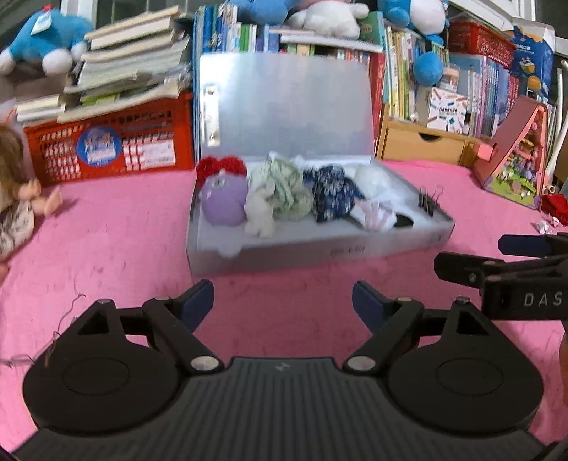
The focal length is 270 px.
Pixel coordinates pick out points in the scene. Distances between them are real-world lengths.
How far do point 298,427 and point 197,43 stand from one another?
1.580 ft

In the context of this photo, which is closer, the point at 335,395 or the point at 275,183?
the point at 335,395

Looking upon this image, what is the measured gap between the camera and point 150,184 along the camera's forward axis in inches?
15.76

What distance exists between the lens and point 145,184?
0.396m

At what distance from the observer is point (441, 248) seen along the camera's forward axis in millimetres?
287

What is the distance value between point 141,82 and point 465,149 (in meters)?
0.702

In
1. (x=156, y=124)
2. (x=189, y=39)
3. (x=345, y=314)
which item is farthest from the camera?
(x=156, y=124)

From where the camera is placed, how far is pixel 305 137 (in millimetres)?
453

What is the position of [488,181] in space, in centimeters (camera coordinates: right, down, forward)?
(45.3, -9.2, 45.4)

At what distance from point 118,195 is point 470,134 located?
77.8cm

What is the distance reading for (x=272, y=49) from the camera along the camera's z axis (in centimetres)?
40.7

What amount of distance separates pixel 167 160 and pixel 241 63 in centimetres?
21.3

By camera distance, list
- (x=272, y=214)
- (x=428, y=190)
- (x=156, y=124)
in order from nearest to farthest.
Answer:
(x=272, y=214)
(x=156, y=124)
(x=428, y=190)

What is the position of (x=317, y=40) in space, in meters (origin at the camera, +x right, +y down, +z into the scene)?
(0.063, -0.338, 0.405)

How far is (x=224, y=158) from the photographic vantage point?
1.227 ft

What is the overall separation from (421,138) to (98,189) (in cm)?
65.3

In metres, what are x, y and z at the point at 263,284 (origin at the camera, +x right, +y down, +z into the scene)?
(-0.019, 0.055, 0.233)

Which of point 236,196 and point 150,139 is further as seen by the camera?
point 150,139

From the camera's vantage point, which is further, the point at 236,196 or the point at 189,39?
the point at 189,39

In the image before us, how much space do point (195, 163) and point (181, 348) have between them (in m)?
0.440

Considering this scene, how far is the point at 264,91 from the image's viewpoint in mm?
410

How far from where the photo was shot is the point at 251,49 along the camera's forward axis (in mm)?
397

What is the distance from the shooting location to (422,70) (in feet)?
1.452
